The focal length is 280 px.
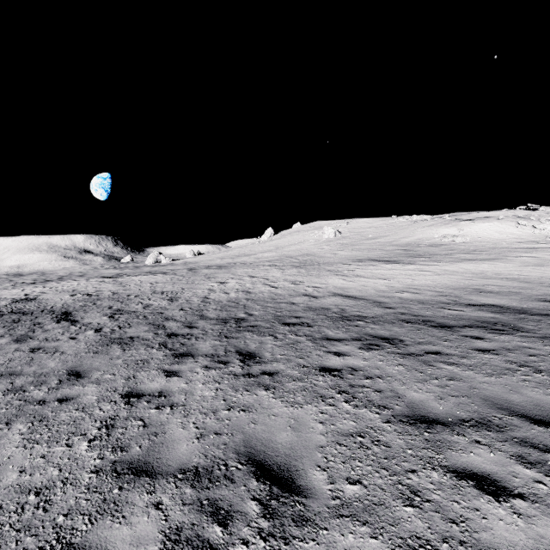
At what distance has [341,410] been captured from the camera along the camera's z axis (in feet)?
15.2

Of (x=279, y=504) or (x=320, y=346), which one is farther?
(x=320, y=346)

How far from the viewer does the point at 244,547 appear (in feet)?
8.35

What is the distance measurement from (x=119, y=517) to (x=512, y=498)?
4.15 meters

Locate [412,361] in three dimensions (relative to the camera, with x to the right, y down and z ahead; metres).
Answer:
(3.23, 2.02, 6.45)

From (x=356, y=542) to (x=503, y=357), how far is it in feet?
19.8

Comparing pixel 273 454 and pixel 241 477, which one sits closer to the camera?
pixel 241 477

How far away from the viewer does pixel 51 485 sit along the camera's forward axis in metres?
3.36

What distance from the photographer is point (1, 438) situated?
432 cm

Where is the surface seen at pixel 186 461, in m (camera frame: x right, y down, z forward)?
(-1.18, 2.48, 3.64)

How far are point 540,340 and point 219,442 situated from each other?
8588 mm

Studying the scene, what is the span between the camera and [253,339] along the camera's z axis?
28.6ft

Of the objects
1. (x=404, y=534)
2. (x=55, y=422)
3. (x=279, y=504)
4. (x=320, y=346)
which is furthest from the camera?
(x=320, y=346)

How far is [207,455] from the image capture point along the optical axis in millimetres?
3734

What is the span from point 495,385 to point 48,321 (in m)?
16.4

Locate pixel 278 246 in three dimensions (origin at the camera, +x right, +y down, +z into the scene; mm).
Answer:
(787, -5859, 55969)

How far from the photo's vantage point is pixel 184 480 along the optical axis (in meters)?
3.34

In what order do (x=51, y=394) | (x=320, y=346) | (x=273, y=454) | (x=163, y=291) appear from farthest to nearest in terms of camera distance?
(x=163, y=291) > (x=320, y=346) > (x=51, y=394) > (x=273, y=454)

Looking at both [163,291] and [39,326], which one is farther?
[163,291]

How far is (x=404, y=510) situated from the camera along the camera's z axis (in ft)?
9.27

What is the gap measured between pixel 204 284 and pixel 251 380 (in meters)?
17.2

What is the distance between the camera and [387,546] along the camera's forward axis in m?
2.50

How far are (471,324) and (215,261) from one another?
45.0 m
